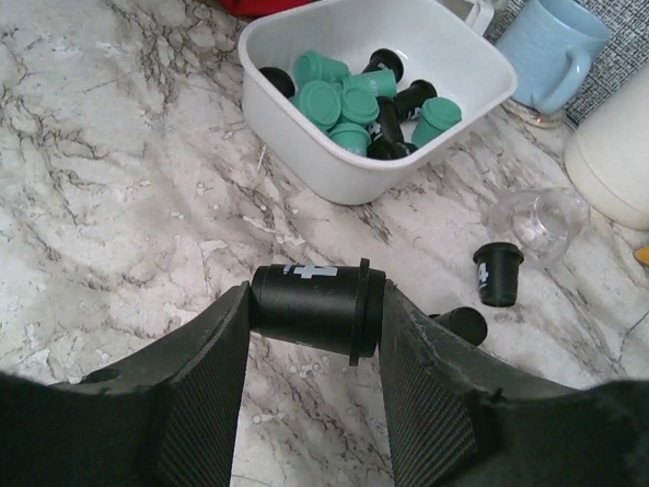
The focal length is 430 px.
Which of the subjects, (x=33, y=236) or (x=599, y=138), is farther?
(x=599, y=138)

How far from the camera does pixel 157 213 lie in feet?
0.944

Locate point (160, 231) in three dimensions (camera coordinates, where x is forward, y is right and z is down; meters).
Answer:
(0.282, -0.108, -0.008)

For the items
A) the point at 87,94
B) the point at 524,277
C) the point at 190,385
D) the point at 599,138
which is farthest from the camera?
the point at 599,138

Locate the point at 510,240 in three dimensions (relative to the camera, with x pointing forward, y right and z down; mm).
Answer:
(373, 161, -3)

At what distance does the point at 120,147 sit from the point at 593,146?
42.6 centimetres

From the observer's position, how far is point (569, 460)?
0.138 feet

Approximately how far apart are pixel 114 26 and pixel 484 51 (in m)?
0.338

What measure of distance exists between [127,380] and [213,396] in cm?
2.6

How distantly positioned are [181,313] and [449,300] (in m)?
0.191

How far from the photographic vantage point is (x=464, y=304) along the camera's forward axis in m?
0.324

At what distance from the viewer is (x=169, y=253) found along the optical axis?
0.904ft

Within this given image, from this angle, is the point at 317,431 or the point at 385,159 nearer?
the point at 317,431

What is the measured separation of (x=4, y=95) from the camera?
301 mm

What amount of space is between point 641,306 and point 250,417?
0.356 m

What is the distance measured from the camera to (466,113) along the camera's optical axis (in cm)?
43.5

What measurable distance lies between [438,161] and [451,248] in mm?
96

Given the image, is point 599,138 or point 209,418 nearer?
point 209,418

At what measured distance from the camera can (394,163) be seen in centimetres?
28.3

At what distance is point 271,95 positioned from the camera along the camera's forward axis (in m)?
0.286

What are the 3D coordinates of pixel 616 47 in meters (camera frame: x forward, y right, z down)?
(0.498, 0.339, -0.227)

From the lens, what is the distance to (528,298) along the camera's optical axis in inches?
13.63

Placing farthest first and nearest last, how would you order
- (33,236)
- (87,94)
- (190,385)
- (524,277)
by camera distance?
(524,277), (87,94), (33,236), (190,385)
